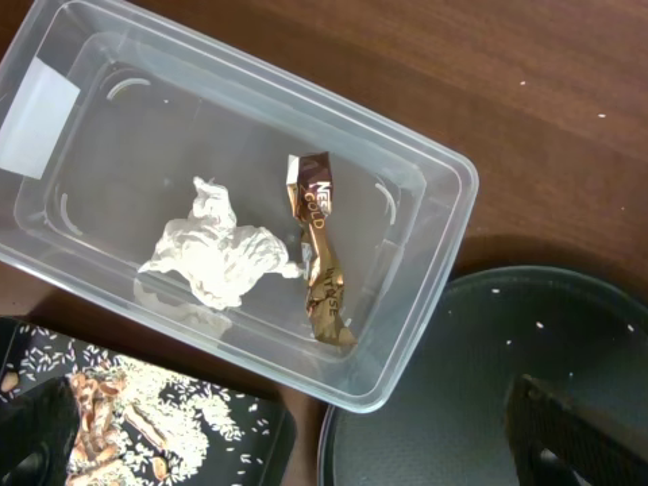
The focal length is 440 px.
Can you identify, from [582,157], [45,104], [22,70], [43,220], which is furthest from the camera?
[582,157]

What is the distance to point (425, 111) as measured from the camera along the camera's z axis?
1.321 ft

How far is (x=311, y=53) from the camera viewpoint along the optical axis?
1.288ft

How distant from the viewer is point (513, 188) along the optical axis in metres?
0.411

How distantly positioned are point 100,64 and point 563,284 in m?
0.453

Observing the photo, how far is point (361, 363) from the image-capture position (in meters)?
0.340

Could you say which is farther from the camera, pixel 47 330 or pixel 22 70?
pixel 47 330

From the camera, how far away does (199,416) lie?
1.242 ft

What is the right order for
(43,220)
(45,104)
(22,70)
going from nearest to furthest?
(22,70) < (45,104) < (43,220)

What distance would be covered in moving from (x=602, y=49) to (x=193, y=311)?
1.435ft

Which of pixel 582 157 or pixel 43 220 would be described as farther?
pixel 582 157

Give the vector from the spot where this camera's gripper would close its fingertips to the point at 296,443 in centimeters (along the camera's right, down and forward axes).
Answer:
(-1.8, 14.6, 29.6)

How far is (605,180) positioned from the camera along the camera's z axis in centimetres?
42.0

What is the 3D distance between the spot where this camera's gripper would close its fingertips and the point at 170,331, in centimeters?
21.1

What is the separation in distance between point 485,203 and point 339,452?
261 mm

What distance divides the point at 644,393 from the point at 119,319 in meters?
0.481

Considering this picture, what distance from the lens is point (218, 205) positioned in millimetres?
342

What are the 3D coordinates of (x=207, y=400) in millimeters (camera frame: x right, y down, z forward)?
(-103, 139, 380)

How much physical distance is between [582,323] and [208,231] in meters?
0.343

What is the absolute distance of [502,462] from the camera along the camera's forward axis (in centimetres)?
40.8

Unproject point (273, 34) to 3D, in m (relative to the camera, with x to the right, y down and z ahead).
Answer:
(-0.046, -0.187, 0.389)

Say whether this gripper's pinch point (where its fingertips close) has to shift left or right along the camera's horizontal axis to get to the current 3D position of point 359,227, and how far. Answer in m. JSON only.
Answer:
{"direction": "right", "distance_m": 0.038}

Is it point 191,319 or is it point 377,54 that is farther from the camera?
point 377,54

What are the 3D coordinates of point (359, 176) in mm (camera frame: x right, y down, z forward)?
(31, -59, 391)

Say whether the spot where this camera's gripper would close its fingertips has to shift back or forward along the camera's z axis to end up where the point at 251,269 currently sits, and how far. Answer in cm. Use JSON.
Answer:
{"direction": "forward", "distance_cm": 25.1}

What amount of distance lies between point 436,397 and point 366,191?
0.644 feet

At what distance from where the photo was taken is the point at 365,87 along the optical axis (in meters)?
0.397
